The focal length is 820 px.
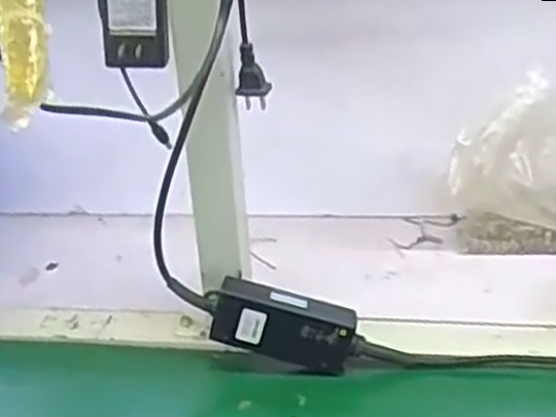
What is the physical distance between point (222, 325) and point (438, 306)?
0.212 metres

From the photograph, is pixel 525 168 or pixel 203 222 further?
pixel 525 168

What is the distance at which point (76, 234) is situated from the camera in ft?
3.262

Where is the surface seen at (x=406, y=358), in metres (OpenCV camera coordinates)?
(0.105, 0.124, 0.681)

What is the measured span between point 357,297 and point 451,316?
8.9 centimetres

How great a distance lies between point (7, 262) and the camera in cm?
91.5

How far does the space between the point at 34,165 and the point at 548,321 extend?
2.113 feet

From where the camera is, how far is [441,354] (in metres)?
0.688

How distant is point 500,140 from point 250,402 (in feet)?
1.172

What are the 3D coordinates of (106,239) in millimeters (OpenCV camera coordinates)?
(-205, 37, 974)

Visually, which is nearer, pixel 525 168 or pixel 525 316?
pixel 525 316

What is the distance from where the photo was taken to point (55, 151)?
1.034 meters

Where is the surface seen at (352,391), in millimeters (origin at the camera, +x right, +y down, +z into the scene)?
(61, 150, 669)

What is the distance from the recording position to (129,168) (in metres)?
1.064

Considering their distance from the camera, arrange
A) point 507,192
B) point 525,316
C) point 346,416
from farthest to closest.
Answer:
point 507,192 → point 525,316 → point 346,416

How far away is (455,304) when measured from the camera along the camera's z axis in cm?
76.3

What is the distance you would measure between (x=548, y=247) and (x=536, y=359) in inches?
7.70

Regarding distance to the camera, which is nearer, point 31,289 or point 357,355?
point 357,355

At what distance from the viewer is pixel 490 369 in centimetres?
68.7

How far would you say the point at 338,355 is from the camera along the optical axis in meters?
0.674

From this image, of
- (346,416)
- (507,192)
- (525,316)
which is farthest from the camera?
(507,192)

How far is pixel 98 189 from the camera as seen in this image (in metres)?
1.062

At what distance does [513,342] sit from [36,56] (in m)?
0.540
